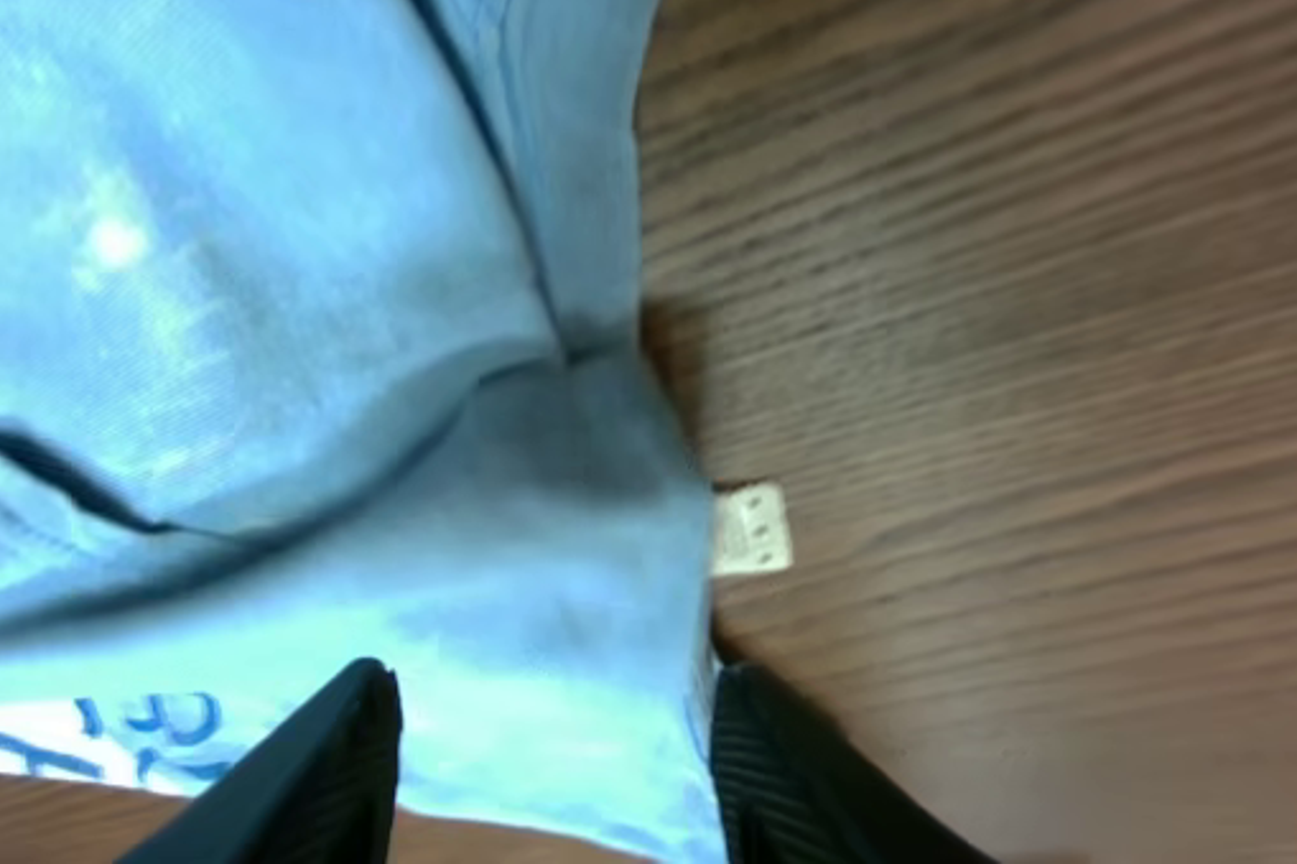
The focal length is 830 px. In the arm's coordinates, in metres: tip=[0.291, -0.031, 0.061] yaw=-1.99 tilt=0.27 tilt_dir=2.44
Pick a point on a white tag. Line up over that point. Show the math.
White tag: pixel (750, 508)
Where the gripper would land: (584, 370)
Gap right in the image ≈ 0.035 m
Gap up in the image ≈ -0.036 m
Image right, in the arm's axes = (cos(yaw), sin(yaw)) = (cos(-1.99), sin(-1.99)) = (-0.407, -0.913)
Image up, in the arm's axes = (-sin(yaw), cos(yaw)) = (0.913, -0.407)
Move = gap right · image right + gap up · image up = 0.035 · (-0.407, -0.913) + (-0.036) · (0.913, -0.407) = (-0.047, -0.017) m
Target = tip + move = (0.291, -0.031) + (-0.047, -0.017) = (0.244, -0.048) m
Distance to move = √((-0.047)² + (-0.017)²) = 0.050 m
Lined up before the move (within 0.02 m)? 0.050 ≥ 0.02, so no
